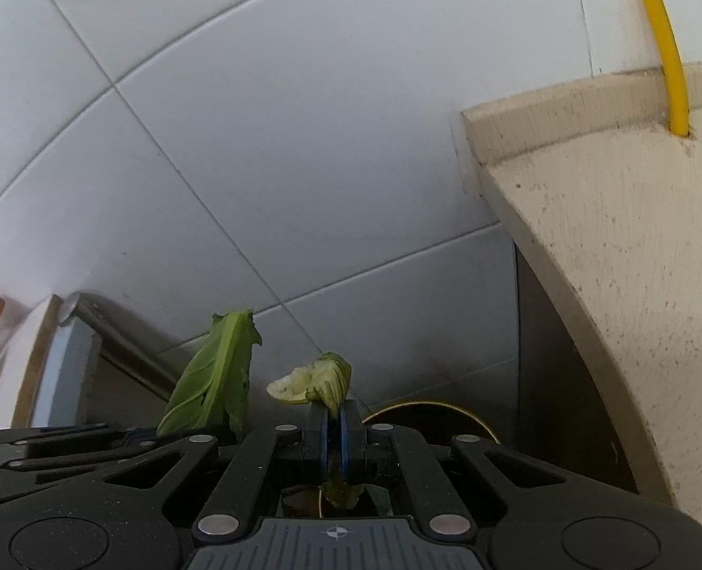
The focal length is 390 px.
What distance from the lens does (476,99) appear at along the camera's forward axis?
9.92 inches

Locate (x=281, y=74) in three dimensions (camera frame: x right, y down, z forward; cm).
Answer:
(-4.3, -13.7, 22.5)

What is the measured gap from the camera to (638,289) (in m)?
0.17

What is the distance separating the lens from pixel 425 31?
0.21 m

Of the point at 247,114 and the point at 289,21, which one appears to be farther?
the point at 247,114

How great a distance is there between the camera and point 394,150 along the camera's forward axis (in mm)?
277

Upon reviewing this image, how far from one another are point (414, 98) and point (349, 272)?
16.7 cm

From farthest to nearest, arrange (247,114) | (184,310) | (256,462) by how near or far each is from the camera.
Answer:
1. (184,310)
2. (247,114)
3. (256,462)

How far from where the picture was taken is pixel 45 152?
21.8 cm

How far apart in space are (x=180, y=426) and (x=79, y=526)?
145 mm

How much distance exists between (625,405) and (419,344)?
308 millimetres

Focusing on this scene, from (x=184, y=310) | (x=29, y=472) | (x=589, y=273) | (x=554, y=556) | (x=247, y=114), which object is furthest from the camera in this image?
(x=184, y=310)

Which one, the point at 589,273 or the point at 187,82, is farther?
the point at 187,82

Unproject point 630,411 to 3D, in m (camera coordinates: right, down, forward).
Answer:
(0.128, 0.054, 0.138)

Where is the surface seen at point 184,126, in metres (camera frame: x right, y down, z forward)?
(-0.112, -0.111, 0.237)

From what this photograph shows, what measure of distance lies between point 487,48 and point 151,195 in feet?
0.88

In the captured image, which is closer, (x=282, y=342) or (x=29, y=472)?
(x=29, y=472)

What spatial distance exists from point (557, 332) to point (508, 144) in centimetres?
15.4

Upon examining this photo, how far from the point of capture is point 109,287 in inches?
12.68

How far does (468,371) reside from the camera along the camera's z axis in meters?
0.51

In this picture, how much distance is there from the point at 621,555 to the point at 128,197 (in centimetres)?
33.0

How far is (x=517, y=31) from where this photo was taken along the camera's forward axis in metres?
0.21

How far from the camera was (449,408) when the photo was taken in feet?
1.45
